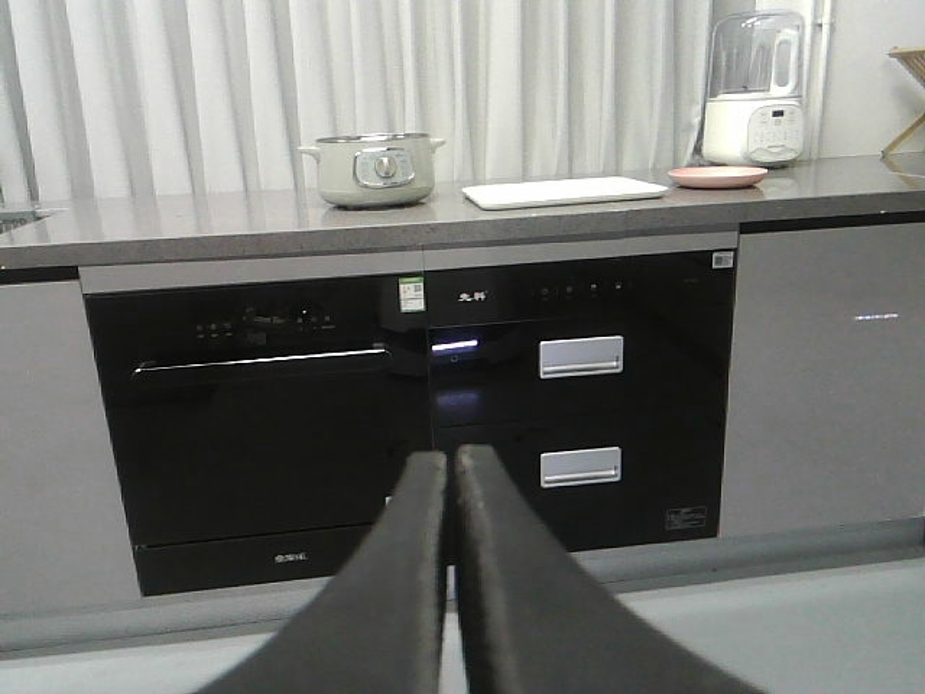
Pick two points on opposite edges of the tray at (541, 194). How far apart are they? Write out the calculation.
Real size ≈ 39.4 cm
Edges: (468, 199), (665, 186)
Apparent size = √((665 − 468)² + (199 − 186)²) = 197 px
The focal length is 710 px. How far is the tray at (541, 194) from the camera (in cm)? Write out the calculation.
Depth = focal length × real size / apparent size = 710 × 39.4 / 197 = 142.0 cm
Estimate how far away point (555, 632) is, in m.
0.069
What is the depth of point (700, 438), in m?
1.470
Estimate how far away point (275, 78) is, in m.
1.762
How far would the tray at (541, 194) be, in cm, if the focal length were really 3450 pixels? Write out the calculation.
Depth = focal length × real size / apparent size = 3450 × 39.4 / 197 = 690.0 cm
